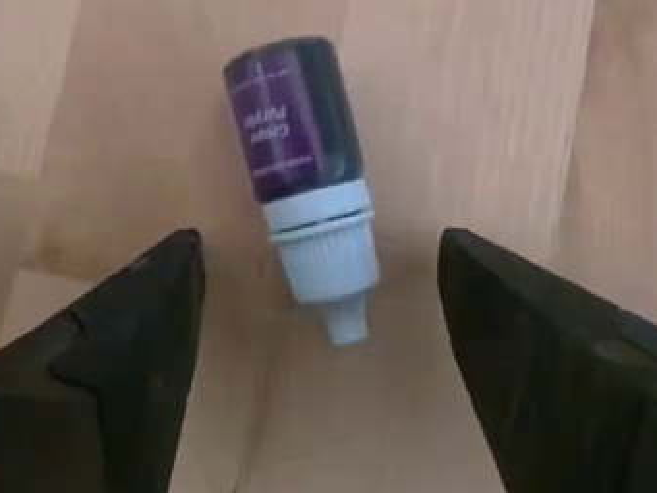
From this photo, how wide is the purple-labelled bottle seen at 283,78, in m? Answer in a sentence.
The real-world width of the purple-labelled bottle seen at 283,78 is close to 0.016 meters.
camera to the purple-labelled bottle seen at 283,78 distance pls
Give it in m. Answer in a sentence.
From where the picture was taken, the purple-labelled bottle seen at 283,78 is about 0.094 meters away.
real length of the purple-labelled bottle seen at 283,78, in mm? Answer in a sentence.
From one end to the other, the purple-labelled bottle seen at 283,78 is roughly 50 millimeters.
